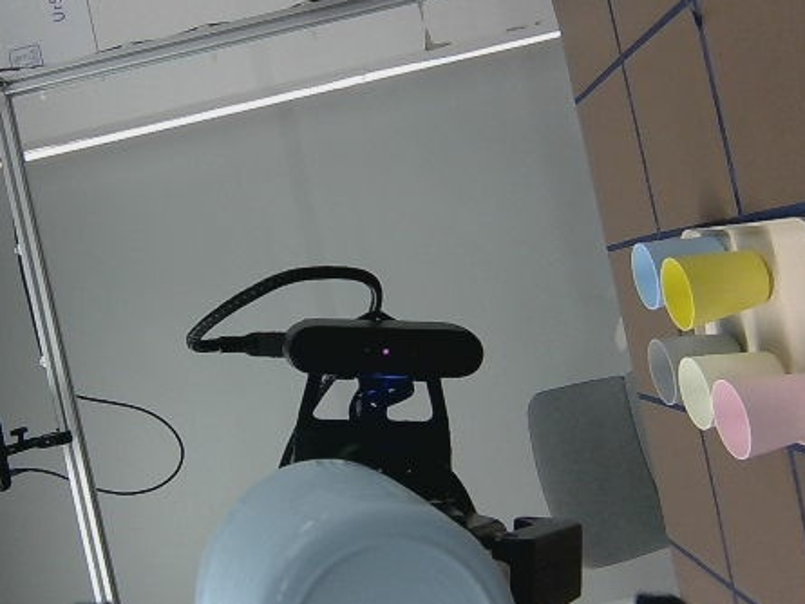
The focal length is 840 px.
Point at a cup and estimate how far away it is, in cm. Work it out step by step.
Location: (764, 413)
Endpoints: (772, 377), (777, 447)
Span in pixels = √((777 − 772)² + (447 − 377)²) = 70 px
Physical span ≈ 6.5 cm
Distance = focal length × physical span / span in pixels = 840 × 6.5 / 70 = 78.0 cm
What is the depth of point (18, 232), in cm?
136.0
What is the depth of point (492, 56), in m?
2.448
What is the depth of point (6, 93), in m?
1.391
